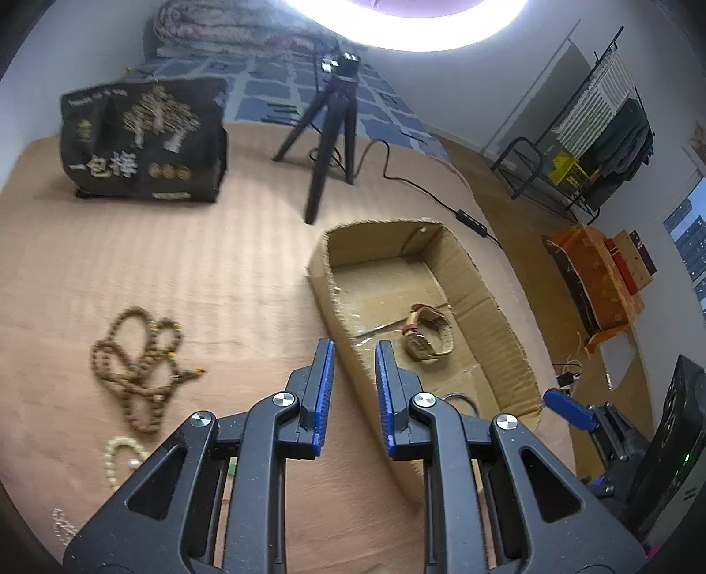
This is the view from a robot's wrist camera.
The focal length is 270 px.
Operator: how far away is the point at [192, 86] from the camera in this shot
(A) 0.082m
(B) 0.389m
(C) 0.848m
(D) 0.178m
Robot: D
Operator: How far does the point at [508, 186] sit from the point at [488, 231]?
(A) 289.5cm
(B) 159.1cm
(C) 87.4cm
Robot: B
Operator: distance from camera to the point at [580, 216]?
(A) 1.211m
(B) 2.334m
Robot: B
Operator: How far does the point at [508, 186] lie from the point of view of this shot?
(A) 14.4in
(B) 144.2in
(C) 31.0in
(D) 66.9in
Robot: D
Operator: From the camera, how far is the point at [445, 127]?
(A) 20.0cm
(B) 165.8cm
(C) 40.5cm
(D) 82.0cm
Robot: B
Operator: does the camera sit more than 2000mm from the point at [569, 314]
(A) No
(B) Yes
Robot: A
